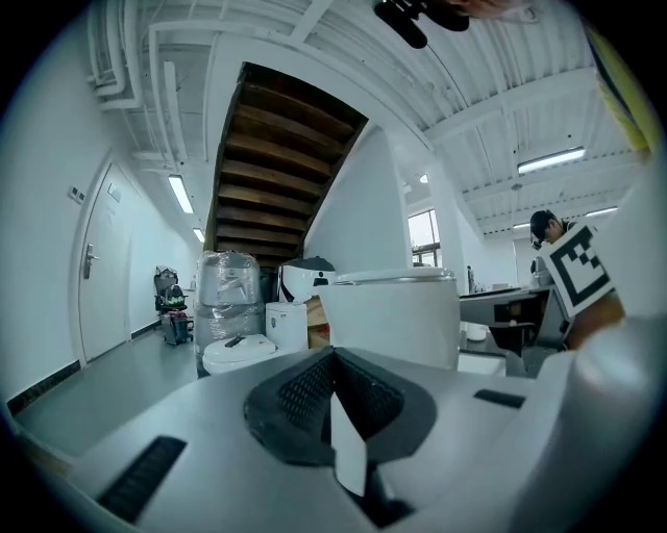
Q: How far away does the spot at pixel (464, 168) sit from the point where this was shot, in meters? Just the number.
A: 1.88
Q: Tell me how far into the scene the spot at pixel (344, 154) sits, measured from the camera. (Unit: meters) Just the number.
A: 1.55
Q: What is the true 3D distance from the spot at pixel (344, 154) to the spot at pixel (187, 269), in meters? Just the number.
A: 5.26
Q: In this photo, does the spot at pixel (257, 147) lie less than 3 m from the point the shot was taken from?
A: yes
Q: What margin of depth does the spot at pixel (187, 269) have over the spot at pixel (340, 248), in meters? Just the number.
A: 1.92
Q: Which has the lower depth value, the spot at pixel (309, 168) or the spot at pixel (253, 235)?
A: spot at pixel (309, 168)
